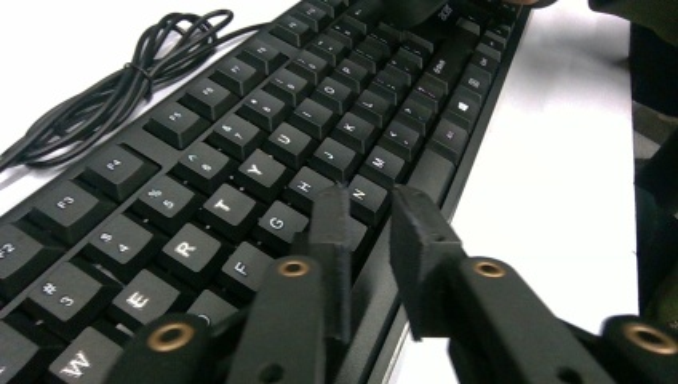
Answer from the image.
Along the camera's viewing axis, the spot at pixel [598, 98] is 23 cm out.
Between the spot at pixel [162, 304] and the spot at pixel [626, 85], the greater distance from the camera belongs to the spot at pixel [626, 85].
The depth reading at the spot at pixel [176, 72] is 17 cm.
